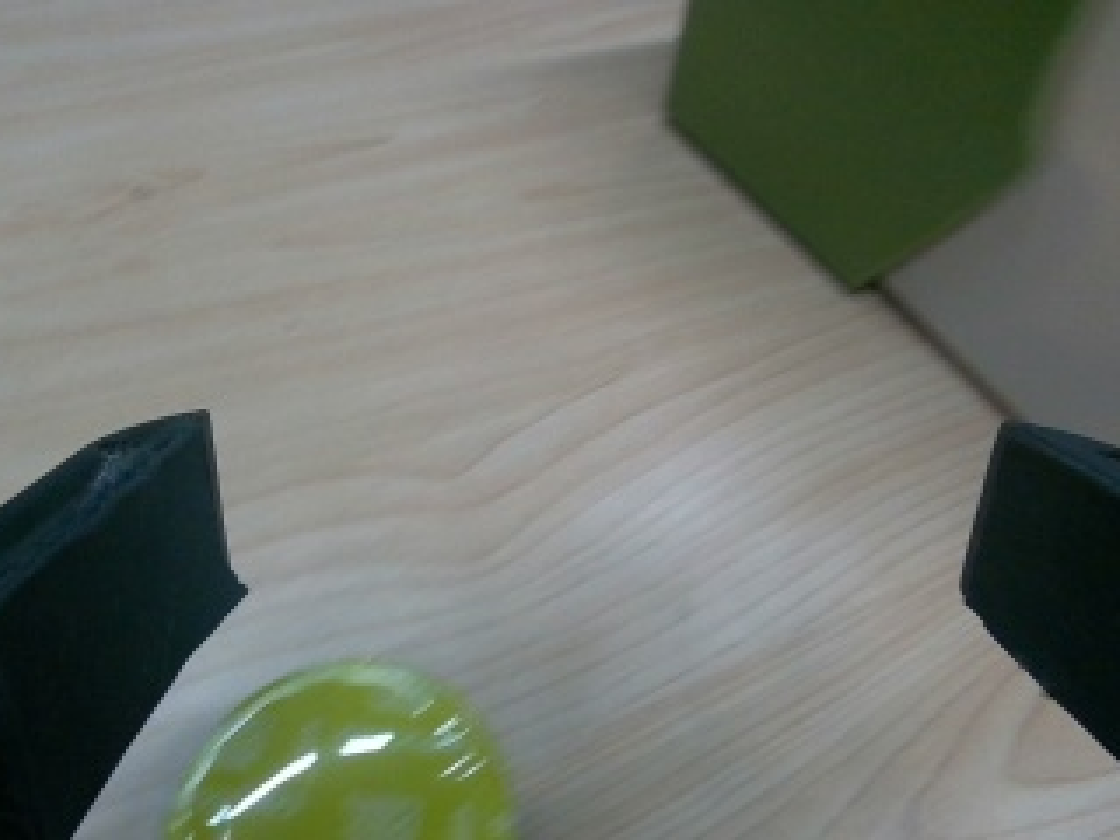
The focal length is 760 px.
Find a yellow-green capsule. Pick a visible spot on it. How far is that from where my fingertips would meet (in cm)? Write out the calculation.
Where the fingertips would meet: at (590, 471), depth ≈ 11.4 cm
Yellow-green capsule: at (341, 785), depth ≈ 11.8 cm
Forward = object depth - fingertip depth = 11.8 - 11.4 = 0.4 cm
Right of the fingertips ≈ -3.8 cm
Down from the fingertips ≈ 4.9 cm
Straight-line distance = sqrt(forward^2 + right^2 + down^2) = sqrt(0.4^2 + (-3.8)^2 + 4.9^2) = 6.2 cm
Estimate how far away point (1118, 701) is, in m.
0.064
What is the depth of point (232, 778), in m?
0.118
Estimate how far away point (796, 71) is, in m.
0.245
